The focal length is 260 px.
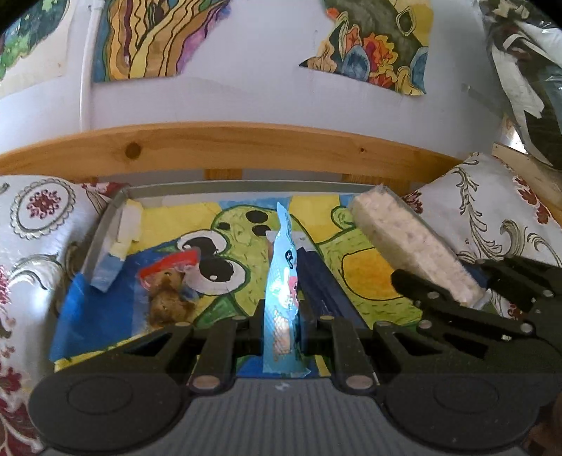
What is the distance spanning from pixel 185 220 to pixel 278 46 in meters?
0.265

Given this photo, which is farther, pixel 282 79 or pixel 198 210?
pixel 282 79

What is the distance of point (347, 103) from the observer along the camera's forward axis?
1.147 ft

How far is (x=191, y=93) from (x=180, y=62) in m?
0.048

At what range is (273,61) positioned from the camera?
292 mm

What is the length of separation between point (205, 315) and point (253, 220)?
13.0 centimetres

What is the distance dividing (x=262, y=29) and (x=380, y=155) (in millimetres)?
243

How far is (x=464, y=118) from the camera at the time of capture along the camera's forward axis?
41.4 cm

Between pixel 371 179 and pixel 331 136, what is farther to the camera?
pixel 371 179

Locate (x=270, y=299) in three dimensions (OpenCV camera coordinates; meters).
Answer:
(-0.006, 0.025, 0.116)

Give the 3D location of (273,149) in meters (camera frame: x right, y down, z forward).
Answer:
(-0.013, -0.111, 0.292)

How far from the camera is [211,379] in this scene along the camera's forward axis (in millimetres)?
59

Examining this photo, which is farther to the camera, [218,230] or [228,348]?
[218,230]

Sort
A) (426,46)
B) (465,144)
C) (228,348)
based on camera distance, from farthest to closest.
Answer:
(465,144) > (426,46) > (228,348)

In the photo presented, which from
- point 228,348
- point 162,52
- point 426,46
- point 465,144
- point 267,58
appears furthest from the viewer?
point 465,144

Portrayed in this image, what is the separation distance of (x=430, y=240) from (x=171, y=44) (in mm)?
367

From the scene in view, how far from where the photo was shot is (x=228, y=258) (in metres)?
0.243

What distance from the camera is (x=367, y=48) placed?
1.010ft

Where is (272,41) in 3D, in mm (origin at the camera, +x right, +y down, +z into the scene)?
(-16, -275, 276)

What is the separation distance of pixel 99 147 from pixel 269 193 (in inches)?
8.49

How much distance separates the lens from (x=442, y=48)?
322 millimetres

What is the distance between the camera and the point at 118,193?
0.246 m

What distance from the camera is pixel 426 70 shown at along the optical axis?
343 mm
